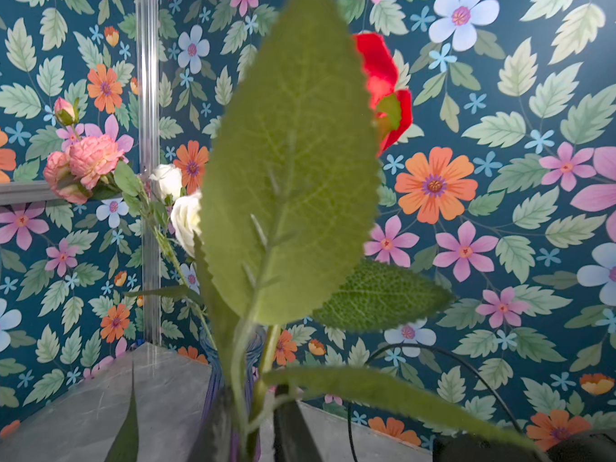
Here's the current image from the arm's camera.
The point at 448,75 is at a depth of 20.9 in.
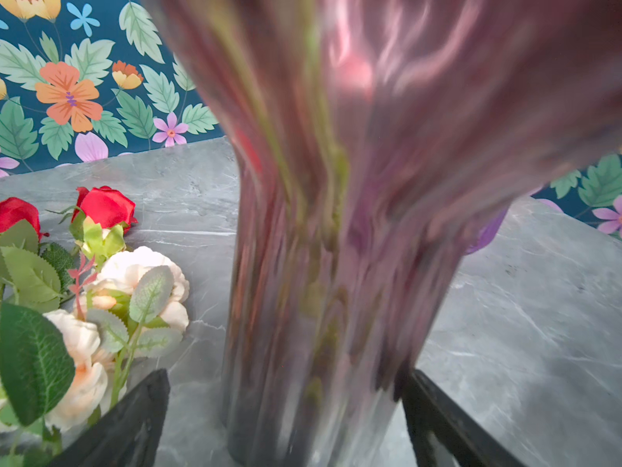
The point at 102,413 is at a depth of 5.7 in.
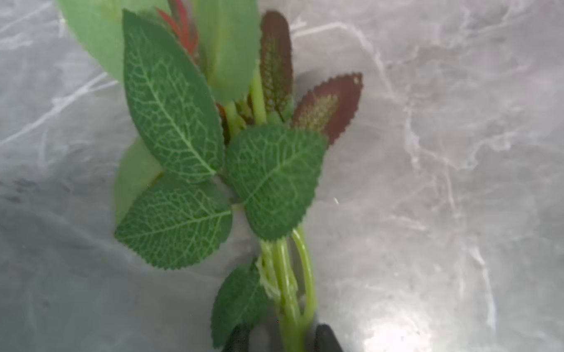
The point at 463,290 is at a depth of 3.8 in.
